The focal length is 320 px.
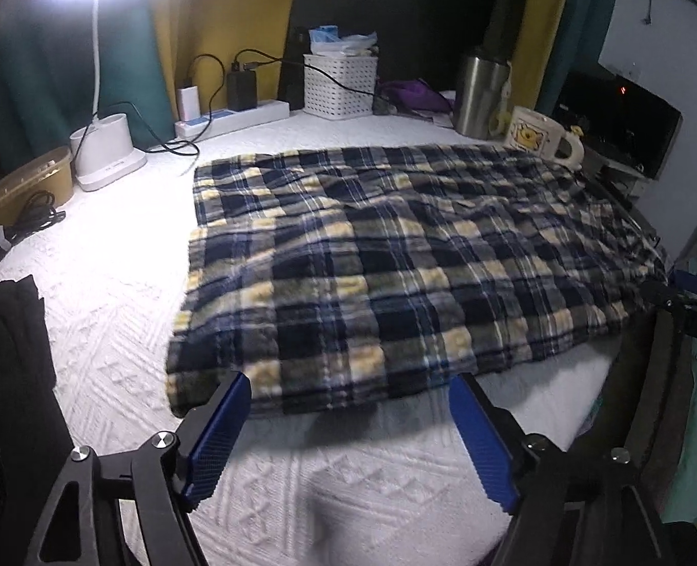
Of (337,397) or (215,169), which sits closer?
(337,397)

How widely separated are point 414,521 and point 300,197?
25.8 cm

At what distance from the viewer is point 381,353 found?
0.147m

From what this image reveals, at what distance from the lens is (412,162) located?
345 mm

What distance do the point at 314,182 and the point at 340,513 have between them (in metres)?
0.271

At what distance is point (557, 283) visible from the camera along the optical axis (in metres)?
0.192

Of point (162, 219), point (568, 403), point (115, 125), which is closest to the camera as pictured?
point (568, 403)

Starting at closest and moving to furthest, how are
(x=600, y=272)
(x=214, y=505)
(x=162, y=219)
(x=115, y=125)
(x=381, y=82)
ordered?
1. (x=214, y=505)
2. (x=600, y=272)
3. (x=162, y=219)
4. (x=115, y=125)
5. (x=381, y=82)

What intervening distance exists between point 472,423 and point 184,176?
14.81 inches

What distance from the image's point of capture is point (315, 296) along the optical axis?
158mm

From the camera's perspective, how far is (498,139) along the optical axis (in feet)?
1.616

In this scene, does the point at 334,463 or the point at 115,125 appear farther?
the point at 115,125

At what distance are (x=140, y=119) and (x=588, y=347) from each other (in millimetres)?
589

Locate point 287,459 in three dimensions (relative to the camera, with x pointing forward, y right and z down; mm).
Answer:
(130, -29, 83)

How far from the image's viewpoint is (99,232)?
246 mm

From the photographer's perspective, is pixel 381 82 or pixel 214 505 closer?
pixel 214 505

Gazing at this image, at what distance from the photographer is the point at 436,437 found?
14.5 cm

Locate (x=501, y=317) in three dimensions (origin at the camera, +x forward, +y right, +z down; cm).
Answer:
(16.8, 9.0, 2.0)

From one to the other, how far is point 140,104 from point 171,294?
1.110 feet

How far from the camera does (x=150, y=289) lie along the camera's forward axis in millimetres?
196

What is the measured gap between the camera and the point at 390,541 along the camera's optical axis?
105mm

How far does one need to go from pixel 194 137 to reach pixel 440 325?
43.4cm

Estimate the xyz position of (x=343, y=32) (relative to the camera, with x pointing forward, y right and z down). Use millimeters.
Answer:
(426, -9, -444)
